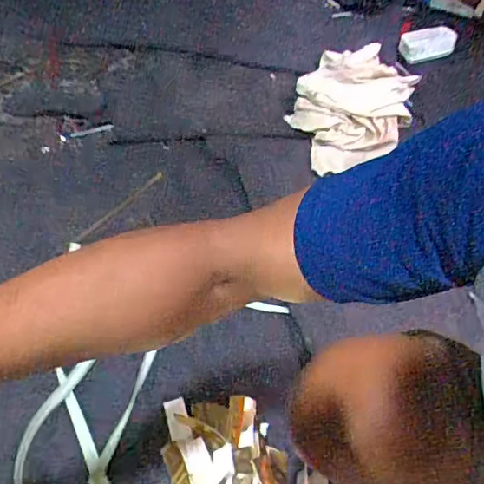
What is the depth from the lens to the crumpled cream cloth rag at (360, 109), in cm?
107.7
